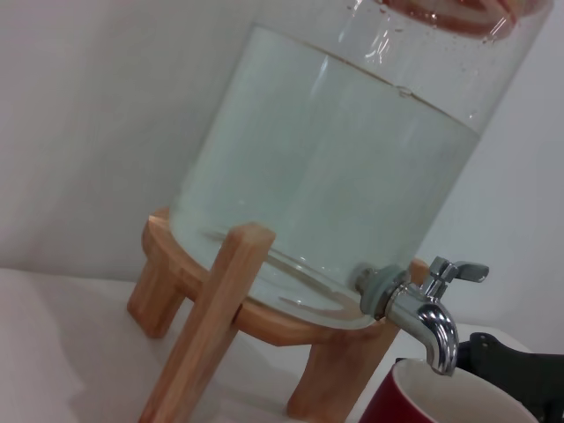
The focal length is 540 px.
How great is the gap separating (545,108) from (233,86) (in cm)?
49.8

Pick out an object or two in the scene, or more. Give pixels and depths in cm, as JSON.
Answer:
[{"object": "faucet", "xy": [425, 310], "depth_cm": 27.3}]

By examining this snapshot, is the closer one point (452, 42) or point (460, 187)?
point (452, 42)

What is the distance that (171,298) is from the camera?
1.270 ft

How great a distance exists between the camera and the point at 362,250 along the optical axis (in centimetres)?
28.7

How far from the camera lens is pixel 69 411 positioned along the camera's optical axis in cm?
29.3

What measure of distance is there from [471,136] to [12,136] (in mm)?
288

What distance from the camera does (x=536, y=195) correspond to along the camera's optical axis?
723 millimetres

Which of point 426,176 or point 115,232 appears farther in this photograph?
point 115,232

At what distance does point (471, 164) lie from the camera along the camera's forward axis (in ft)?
2.068

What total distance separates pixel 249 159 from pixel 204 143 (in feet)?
0.128

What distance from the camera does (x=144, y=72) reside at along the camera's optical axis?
0.385 metres

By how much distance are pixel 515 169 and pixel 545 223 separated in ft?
0.471

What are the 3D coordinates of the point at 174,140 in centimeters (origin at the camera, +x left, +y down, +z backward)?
(8.0, -5.7, -42.0)

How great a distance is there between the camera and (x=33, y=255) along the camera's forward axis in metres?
0.405

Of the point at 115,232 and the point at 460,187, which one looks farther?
the point at 460,187

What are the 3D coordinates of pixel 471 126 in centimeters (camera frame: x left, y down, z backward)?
(-9.8, -4.4, -27.3)

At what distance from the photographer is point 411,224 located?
0.287m
